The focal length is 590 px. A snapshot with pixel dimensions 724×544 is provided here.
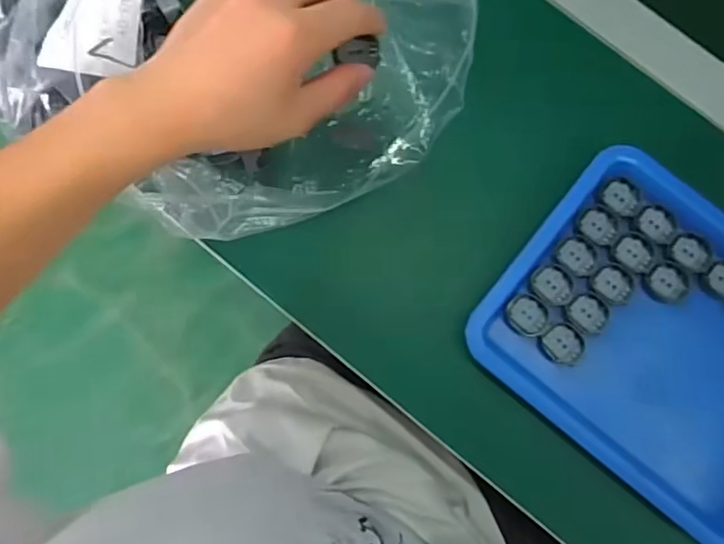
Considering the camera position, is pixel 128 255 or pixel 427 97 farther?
pixel 128 255

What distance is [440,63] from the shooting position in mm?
395

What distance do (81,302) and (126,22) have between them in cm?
85.7

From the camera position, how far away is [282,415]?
0.484 metres

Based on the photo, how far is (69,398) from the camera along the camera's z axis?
3.570 ft

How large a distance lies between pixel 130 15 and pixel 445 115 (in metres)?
0.205

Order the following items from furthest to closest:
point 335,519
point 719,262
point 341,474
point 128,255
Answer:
point 128,255
point 341,474
point 719,262
point 335,519

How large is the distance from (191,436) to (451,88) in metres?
0.361

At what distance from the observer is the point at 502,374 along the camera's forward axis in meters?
0.374

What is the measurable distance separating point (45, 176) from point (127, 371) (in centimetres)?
87.2

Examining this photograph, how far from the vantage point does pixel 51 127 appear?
303mm

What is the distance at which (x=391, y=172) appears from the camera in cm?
41.3

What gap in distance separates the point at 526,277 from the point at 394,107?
151 millimetres

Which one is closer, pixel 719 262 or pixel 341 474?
pixel 719 262

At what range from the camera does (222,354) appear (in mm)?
1060

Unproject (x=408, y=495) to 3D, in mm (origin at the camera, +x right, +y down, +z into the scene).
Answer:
(38, 177, 471)

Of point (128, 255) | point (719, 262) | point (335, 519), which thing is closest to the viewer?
point (335, 519)

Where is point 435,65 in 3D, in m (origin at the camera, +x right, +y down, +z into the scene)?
(0.051, -0.143, 0.397)

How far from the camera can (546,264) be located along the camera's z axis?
1.272ft

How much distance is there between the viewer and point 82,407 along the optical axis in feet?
3.570

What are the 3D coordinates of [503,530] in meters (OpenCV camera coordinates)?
(0.125, 0.225, 0.516)

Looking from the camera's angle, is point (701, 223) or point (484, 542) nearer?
point (701, 223)

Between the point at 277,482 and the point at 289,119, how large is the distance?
216mm
